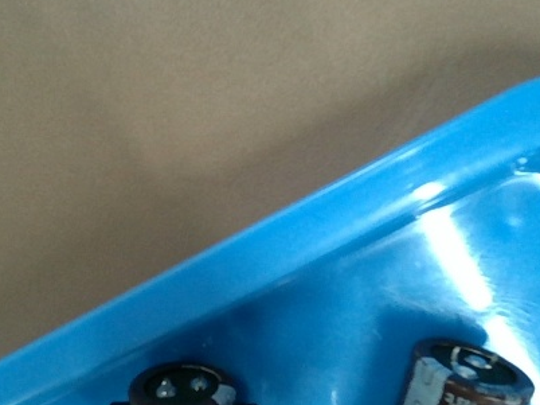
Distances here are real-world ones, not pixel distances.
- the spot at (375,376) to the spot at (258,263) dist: 6.3 centimetres
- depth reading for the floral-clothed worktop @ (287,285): No floral-clothed worktop in view
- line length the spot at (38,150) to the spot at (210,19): 6.0 centimetres
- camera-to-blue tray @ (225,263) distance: 11.5 centimetres
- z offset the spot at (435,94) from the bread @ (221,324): Not in this picture
